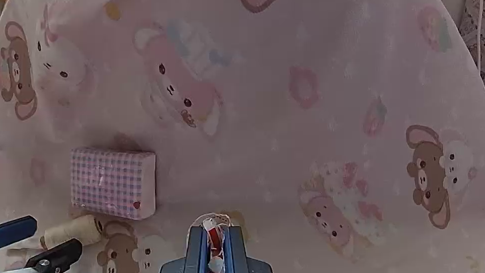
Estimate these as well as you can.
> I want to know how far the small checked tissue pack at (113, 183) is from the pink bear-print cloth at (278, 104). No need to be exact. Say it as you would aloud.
fourteen centimetres
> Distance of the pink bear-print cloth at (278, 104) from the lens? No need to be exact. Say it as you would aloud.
twenty centimetres
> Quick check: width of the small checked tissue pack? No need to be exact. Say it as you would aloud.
five centimetres
